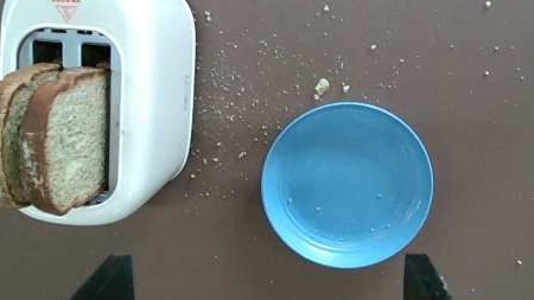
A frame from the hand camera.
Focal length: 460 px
**Question:** How far is the blue plate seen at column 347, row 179 in front of your fingers, counting only the direction they point?
**Answer:** approx. 37.6 centimeters

**Question:** For alignment with the toast slice seen at column 6, row 96, would you move the gripper left or right?
**Answer:** left

**Question:** which way to nudge the arm for the blue plate, left or right
**Answer:** right

